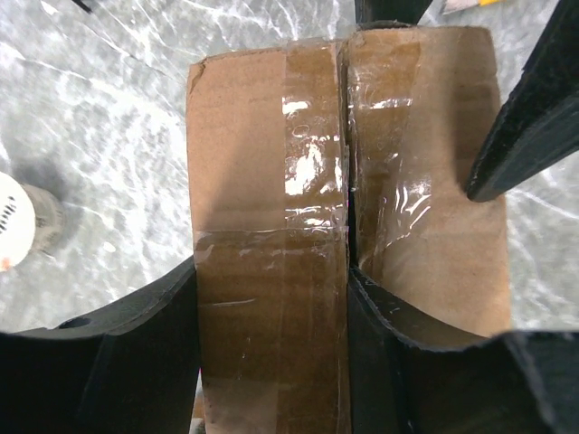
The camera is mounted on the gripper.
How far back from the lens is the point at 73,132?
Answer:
0.364 m.
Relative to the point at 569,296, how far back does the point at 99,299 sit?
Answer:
0.057 m.
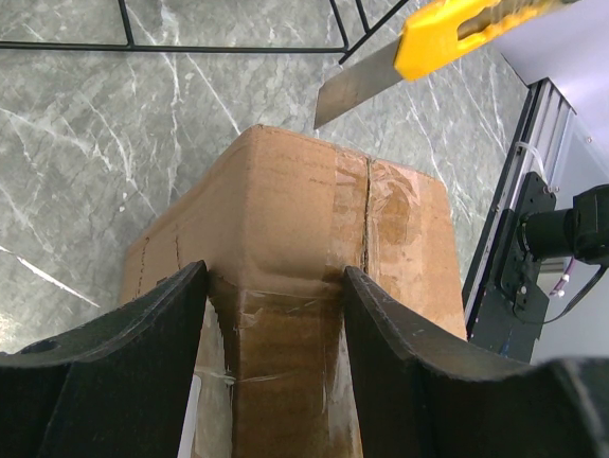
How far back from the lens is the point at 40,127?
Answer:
0.290 m.
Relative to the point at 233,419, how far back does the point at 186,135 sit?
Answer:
0.234 m.
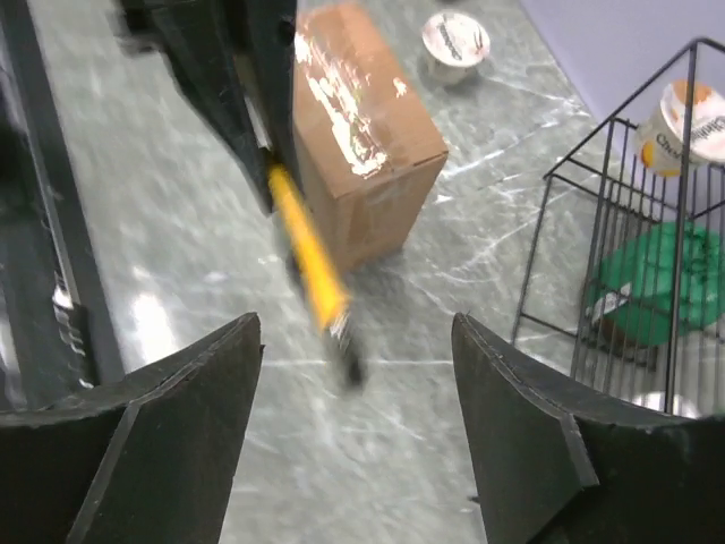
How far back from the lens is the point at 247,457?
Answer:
0.456 m.
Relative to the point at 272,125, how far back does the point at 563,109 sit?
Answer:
0.478 m.
